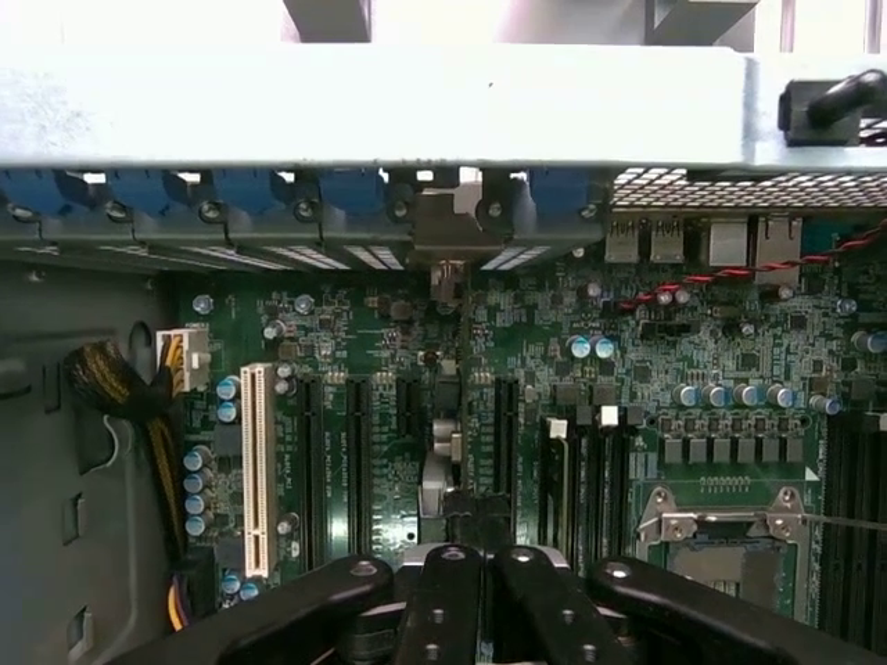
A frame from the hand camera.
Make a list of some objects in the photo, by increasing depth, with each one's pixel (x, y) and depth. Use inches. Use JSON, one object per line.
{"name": "blue plastic clip", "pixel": [49, 193], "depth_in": 4.1}
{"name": "blue plastic clip", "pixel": [255, 191], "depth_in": 4.1}
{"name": "blue plastic clip", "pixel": [352, 191], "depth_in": 4.2}
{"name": "blue plastic clip", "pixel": [154, 193], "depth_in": 4.2}
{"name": "blue plastic clip", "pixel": [553, 191], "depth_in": 4.3}
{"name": "white expansion slot", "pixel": [259, 477], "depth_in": 8.6}
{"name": "blue capacitor", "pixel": [227, 389], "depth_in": 8.7}
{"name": "blue capacitor", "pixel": [226, 413], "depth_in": 8.7}
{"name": "black memory slot", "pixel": [506, 389], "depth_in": 8.7}
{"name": "blue capacitor", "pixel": [602, 347], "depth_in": 8.7}
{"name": "blue capacitor", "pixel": [198, 456], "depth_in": 8.7}
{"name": "black memory slot", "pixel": [409, 413], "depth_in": 8.8}
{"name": "blue capacitor", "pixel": [196, 504], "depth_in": 8.8}
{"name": "blue capacitor", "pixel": [196, 525], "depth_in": 8.8}
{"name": "black memory slot", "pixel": [309, 391], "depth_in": 8.8}
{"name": "blue capacitor", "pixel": [230, 583], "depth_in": 8.9}
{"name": "black memory slot", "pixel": [618, 444], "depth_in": 8.9}
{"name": "blue capacitor", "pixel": [250, 590], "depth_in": 9.0}
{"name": "black memory slot", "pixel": [358, 430], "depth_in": 9.0}
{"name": "green motherboard", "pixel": [671, 431], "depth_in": 9.1}

